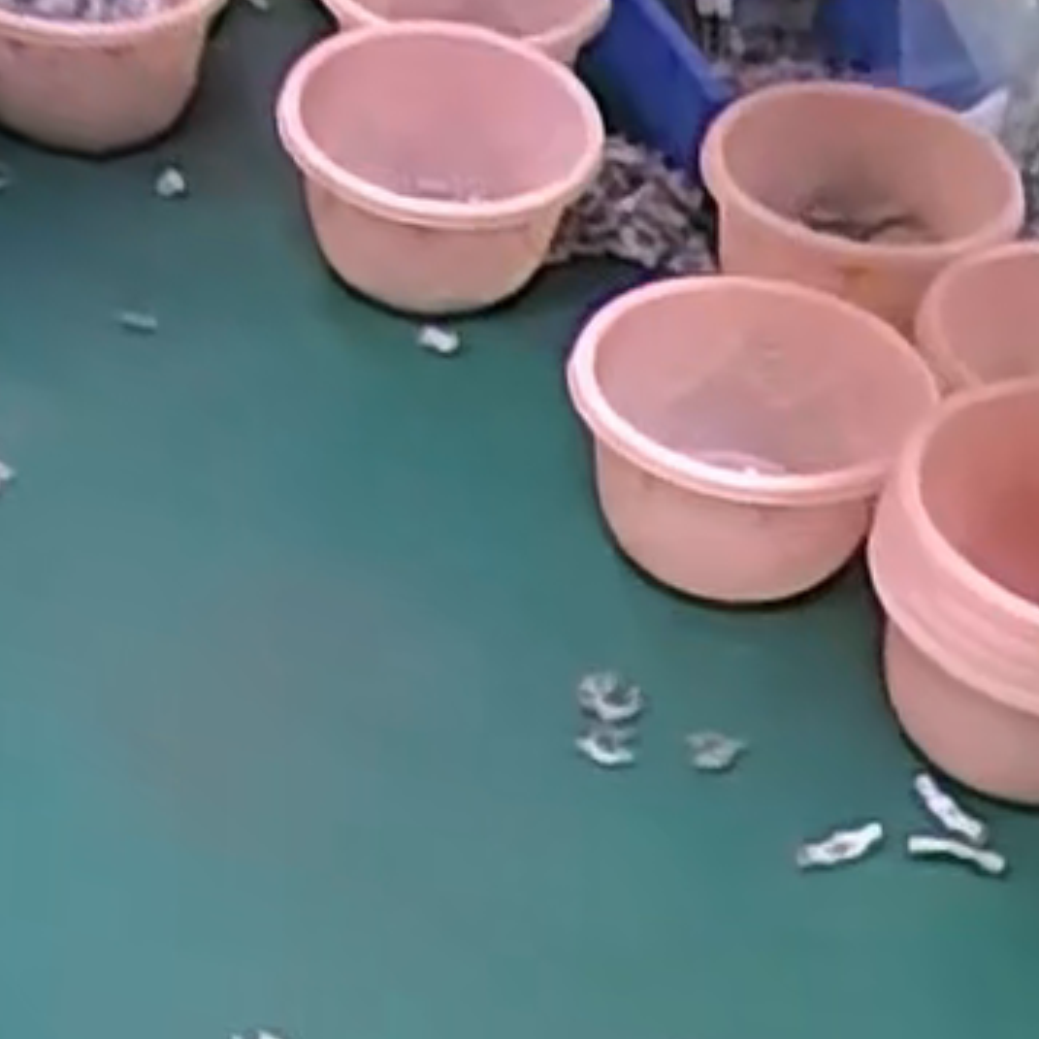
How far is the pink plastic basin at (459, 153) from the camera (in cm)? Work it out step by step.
Endpoints: (276, 133), (605, 133)
Actual size: about 15.8 cm
Size in pixels = 605 - 276 = 329 px
Focal length: about 2090 px
Distance = focal length * actual size / size in pixels = 2090 * 15.8 / 329 = 100.4 cm
